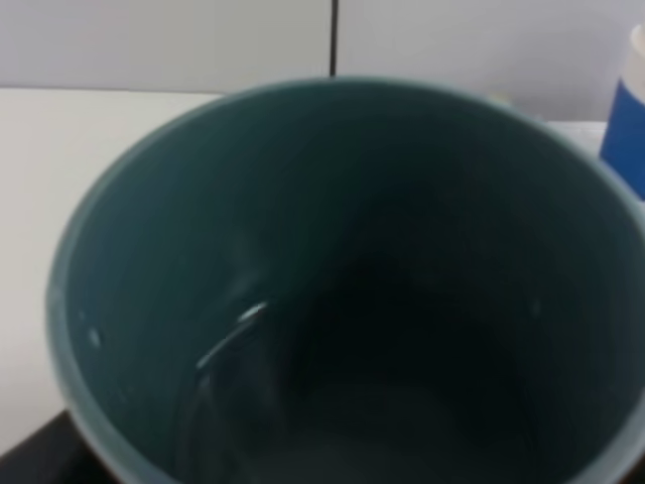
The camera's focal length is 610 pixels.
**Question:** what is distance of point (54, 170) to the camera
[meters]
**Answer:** ~0.38 m

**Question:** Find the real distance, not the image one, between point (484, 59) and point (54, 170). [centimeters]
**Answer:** ~31 cm

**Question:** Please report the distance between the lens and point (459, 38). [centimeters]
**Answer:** ~45 cm

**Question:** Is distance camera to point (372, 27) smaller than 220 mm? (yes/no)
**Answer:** No

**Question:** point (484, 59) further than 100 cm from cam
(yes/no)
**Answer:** No

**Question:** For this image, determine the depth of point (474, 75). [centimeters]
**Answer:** ~47 cm

